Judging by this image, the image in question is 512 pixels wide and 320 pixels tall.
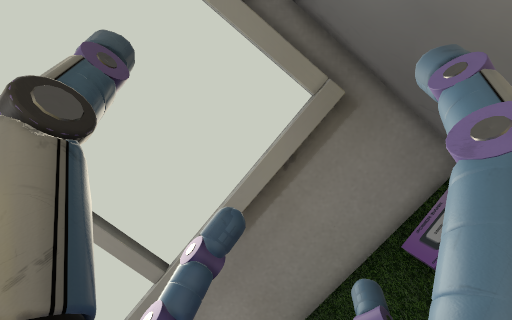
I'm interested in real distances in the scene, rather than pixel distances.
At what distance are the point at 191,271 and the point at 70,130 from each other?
0.106 m

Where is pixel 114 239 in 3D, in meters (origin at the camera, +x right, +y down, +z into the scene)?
(-0.297, 0.167, 0.579)

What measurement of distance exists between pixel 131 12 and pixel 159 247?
18.82 inches

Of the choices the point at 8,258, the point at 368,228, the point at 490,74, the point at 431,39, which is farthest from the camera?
the point at 368,228

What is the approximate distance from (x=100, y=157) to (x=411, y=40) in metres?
0.579

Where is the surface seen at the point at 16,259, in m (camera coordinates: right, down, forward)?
(-0.042, 0.018, 0.049)

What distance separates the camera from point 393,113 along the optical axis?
21.64 inches

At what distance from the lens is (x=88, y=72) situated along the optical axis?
0.313 feet

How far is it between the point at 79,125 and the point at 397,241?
63.2cm

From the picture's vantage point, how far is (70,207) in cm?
6.1

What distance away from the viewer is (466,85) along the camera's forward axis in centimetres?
9.1

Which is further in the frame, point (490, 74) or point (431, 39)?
point (431, 39)

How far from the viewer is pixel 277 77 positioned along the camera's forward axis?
1.742ft

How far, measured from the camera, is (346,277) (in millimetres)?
633

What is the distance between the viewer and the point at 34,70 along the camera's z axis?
533 mm

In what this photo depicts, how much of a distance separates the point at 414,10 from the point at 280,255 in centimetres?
51.1

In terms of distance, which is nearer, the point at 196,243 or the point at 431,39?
the point at 196,243

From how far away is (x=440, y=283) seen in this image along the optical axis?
2.22 inches

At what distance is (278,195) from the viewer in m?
0.591

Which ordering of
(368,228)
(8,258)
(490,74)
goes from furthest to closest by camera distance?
(368,228) → (490,74) → (8,258)

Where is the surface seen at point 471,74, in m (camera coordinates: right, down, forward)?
(0.074, -0.029, 0.095)

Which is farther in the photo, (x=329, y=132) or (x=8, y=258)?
(x=329, y=132)

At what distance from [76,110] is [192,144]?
489 mm
